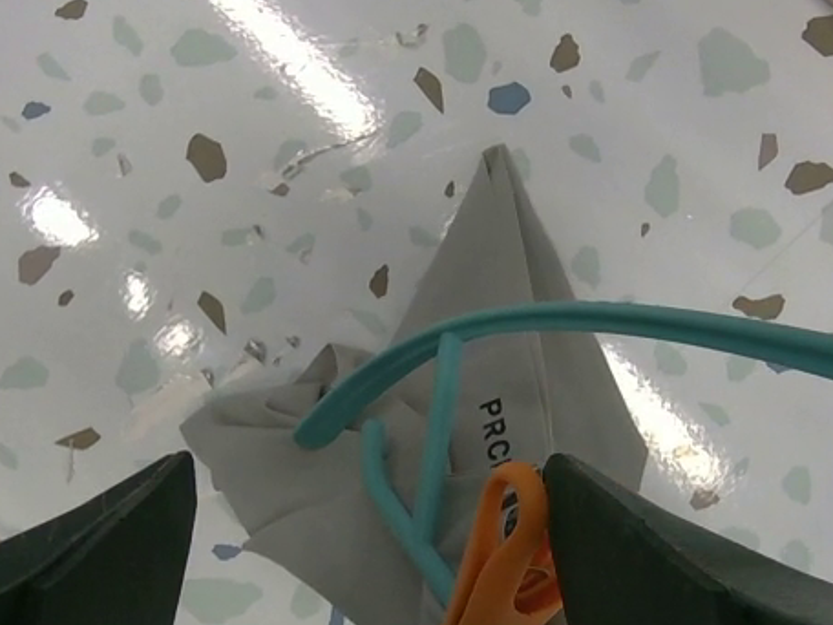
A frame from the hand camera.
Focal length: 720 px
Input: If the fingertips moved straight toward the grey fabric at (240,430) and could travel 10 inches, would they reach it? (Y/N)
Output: Y
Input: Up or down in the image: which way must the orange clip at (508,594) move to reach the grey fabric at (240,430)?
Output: up
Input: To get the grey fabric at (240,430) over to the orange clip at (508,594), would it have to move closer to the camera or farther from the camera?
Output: closer
